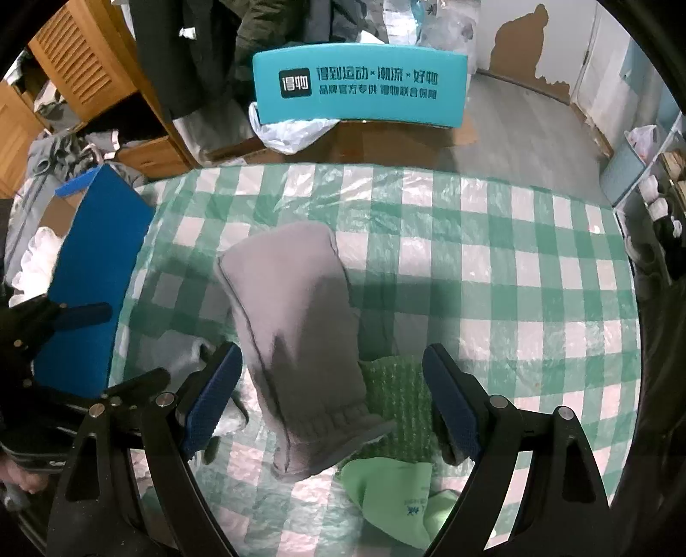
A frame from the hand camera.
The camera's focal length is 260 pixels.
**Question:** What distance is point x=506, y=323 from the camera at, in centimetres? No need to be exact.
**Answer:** approximately 20 centimetres

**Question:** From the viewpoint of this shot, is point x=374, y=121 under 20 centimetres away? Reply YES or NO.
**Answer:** NO

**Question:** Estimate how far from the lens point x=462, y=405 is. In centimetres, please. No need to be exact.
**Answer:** approximately 7 centimetres

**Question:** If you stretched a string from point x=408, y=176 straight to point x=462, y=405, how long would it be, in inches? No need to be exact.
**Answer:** approximately 9 inches

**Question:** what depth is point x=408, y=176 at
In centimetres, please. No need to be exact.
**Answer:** approximately 24 centimetres

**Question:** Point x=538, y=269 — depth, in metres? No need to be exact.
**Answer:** approximately 0.20 metres

